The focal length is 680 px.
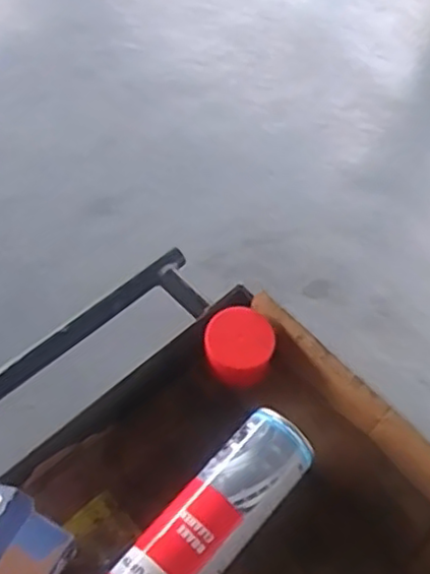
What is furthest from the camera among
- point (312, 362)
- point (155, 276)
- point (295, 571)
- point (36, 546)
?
point (155, 276)

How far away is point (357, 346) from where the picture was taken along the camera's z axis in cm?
167.4

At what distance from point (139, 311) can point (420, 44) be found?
231.4cm

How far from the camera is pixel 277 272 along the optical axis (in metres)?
1.75

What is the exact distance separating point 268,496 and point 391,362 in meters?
1.14

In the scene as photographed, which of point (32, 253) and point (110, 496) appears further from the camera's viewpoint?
point (32, 253)

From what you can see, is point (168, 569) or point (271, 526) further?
point (271, 526)

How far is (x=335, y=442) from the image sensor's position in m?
0.66

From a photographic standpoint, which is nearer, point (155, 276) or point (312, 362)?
point (312, 362)

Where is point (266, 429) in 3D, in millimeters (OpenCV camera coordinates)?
(44, 123, 601)

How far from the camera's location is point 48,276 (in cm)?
165.6

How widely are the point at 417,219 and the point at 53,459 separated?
1.50 m

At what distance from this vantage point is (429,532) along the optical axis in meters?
0.62

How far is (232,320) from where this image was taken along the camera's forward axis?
66.6 cm

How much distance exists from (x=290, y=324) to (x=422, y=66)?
7.145ft

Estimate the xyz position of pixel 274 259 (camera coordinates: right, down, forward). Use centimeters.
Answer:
(15.2, -7.0, 175.9)

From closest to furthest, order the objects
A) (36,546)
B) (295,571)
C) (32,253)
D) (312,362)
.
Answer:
(36,546)
(295,571)
(312,362)
(32,253)

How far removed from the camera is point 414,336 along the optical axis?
1.68 m

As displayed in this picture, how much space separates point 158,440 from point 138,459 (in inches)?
1.02

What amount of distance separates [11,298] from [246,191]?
66.8cm

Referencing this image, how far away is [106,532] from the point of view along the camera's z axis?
60.6cm

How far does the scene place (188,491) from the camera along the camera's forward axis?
0.59 m

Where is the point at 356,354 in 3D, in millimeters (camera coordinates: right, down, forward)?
(336, 160, 1668)
